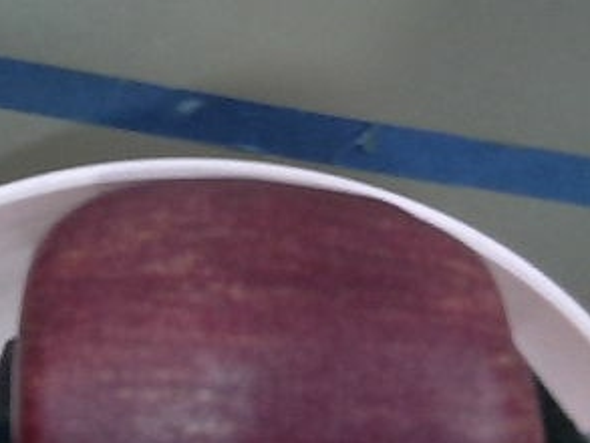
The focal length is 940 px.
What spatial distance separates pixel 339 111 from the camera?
0.178 m

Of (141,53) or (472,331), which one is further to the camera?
(141,53)

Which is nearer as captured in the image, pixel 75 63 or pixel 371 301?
pixel 371 301

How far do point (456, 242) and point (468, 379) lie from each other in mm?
25

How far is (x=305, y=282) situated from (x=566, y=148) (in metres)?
0.085

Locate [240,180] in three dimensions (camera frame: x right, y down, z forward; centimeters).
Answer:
(-0.8, -0.6, 13.9)

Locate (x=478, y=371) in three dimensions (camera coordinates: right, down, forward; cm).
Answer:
(2.2, 1.8, 12.2)

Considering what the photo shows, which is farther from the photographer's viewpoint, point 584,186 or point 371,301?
point 584,186

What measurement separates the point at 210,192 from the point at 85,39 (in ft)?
0.167

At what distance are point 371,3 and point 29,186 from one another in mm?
70

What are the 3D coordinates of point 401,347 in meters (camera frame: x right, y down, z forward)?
(0.013, 0.015, 0.120)

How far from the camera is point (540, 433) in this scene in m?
0.123

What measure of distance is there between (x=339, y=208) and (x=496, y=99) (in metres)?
0.060

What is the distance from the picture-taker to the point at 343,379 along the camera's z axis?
116 mm

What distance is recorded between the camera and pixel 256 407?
0.371 feet

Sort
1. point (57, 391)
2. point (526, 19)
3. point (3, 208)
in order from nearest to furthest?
point (57, 391), point (3, 208), point (526, 19)

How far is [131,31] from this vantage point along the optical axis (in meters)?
0.167

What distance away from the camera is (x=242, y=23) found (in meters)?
0.169

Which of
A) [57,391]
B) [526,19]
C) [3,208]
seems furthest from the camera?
[526,19]

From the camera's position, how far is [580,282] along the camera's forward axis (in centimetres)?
19.8

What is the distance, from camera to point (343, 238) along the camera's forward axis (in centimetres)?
12.8

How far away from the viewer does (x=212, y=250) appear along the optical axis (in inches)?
4.86

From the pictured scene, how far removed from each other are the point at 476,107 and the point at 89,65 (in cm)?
7.3
